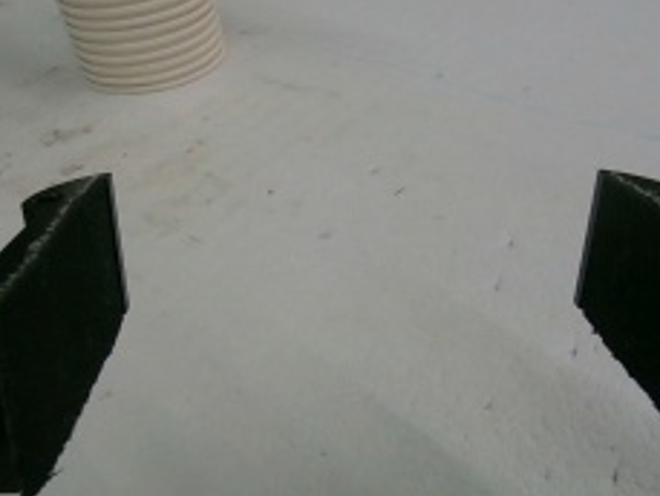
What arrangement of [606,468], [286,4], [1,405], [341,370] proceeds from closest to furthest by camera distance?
1. [1,405]
2. [606,468]
3. [341,370]
4. [286,4]

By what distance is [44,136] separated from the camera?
0.26m

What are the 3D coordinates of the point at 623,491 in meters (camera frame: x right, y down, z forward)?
(0.059, 0.049, 0.129)

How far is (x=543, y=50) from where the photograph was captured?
28.5 cm

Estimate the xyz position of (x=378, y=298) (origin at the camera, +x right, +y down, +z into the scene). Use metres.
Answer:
(0.013, 0.014, 0.174)

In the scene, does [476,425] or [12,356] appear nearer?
[12,356]

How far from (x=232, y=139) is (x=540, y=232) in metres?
0.12

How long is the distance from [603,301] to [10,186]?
0.21m

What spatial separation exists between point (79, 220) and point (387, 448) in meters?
0.09

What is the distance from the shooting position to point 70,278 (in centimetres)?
8.4

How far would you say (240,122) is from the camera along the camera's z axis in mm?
254

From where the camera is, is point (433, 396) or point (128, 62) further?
point (128, 62)

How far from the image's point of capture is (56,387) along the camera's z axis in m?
0.08

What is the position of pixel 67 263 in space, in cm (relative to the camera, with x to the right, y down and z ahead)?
(-3.6, 0.2, 8.3)

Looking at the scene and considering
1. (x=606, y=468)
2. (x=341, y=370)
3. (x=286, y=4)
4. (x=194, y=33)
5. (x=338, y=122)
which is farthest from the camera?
(x=286, y=4)

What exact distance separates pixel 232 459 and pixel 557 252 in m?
0.11

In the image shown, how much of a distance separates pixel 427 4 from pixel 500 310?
224mm

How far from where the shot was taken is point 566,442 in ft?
0.45

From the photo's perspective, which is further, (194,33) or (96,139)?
(194,33)

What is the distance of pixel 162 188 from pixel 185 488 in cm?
11.8

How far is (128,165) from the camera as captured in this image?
23.4cm

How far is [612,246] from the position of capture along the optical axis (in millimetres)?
104

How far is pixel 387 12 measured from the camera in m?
0.33
